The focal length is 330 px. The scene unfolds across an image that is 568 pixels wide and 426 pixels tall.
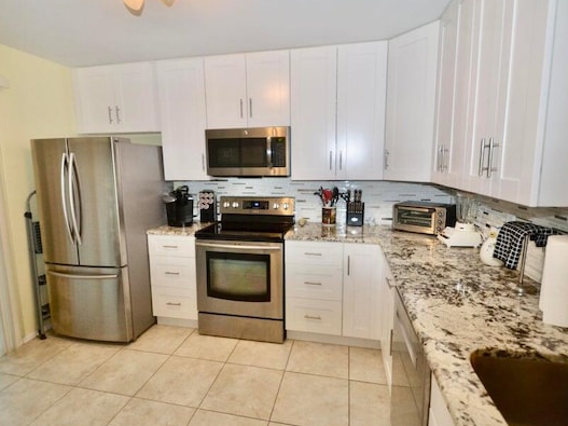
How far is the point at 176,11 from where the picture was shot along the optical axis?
1973 mm

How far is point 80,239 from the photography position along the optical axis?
2.57 m

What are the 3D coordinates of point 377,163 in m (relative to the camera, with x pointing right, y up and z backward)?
(0.76, 0.40, -2.66)

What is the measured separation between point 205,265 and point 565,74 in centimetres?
245

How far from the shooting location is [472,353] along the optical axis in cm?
98

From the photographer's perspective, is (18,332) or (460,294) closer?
(460,294)

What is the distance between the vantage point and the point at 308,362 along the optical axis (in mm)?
2419

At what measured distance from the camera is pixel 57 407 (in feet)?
6.50

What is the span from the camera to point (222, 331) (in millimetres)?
2757

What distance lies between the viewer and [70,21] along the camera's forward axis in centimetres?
209

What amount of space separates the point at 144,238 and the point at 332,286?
1.66 meters

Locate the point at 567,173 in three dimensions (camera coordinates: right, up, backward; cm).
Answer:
(86, 12, -101)

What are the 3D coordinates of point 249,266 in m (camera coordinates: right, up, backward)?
(-0.28, -0.44, -2.64)

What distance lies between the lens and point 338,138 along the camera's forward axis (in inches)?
106

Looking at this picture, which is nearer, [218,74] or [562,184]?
[562,184]

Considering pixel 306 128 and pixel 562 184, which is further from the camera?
pixel 306 128

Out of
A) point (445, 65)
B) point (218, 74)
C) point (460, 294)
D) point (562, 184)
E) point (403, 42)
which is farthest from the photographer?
point (218, 74)

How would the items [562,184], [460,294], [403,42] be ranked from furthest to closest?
[403,42] > [460,294] > [562,184]

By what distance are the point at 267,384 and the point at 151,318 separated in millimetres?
1357

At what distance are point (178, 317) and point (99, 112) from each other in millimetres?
2052

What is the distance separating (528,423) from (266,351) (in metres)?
1.86

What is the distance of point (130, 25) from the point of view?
2.17 metres

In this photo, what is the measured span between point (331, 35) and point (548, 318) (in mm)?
2158
